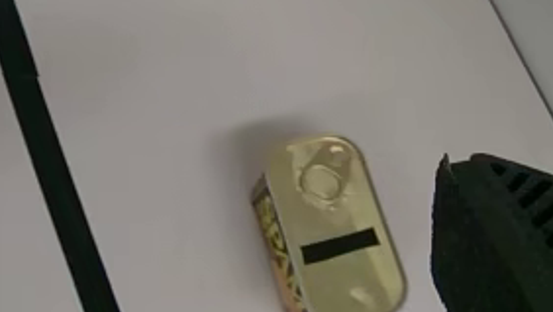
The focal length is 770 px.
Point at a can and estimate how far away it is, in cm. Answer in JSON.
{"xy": [330, 248], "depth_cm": 39.5}
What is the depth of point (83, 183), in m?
0.431
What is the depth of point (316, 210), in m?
0.401
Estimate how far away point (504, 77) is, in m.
0.505
